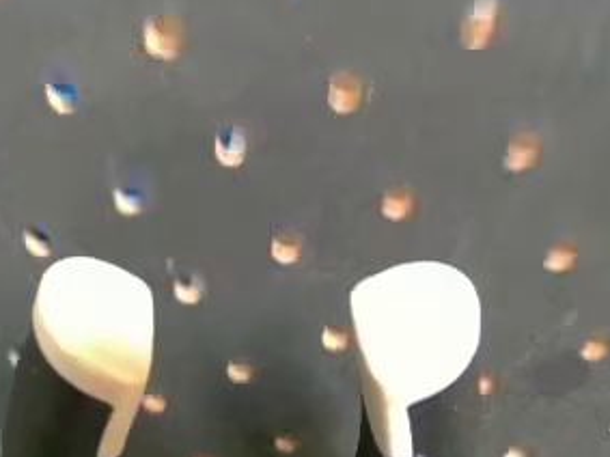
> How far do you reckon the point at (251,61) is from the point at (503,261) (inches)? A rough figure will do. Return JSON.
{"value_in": 2}
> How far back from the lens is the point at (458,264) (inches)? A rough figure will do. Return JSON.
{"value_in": 4}
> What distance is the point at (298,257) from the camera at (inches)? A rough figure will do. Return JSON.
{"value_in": 4}
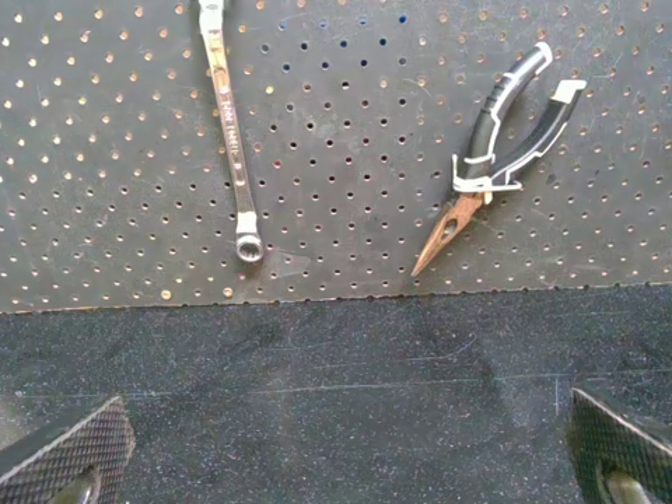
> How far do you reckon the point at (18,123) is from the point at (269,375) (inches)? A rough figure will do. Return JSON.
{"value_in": 10}
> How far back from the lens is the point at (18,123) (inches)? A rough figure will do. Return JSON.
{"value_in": 12}
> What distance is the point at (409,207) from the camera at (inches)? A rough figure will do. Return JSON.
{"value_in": 14}
